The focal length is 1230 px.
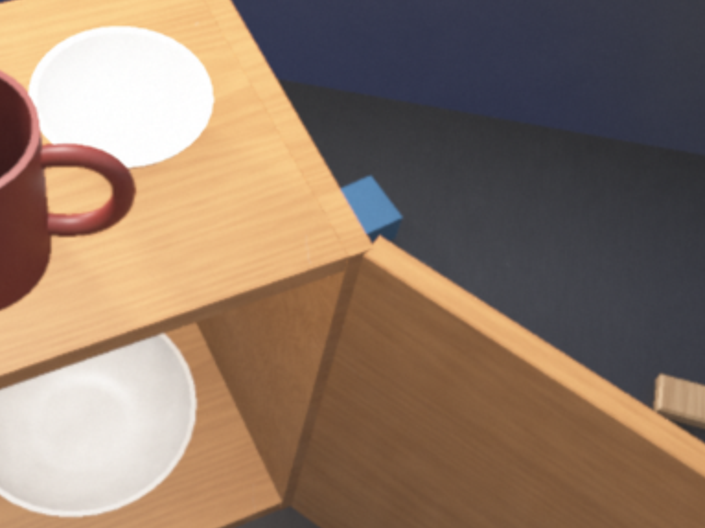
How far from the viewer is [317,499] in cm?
78.5

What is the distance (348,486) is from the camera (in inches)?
29.33

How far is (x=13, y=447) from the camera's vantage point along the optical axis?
31.23 inches

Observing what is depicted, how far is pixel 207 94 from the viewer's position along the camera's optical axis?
0.57 meters

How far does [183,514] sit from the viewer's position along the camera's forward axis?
79.4cm

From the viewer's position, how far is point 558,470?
0.59 m

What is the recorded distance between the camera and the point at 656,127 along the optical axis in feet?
4.54

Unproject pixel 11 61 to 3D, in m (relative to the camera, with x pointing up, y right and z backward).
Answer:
(0.099, -0.167, -0.595)

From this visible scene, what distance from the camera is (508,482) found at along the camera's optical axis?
2.067ft

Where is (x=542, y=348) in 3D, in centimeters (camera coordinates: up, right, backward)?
(-3.7, 8.4, -55.1)

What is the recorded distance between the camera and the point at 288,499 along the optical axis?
2.653 ft
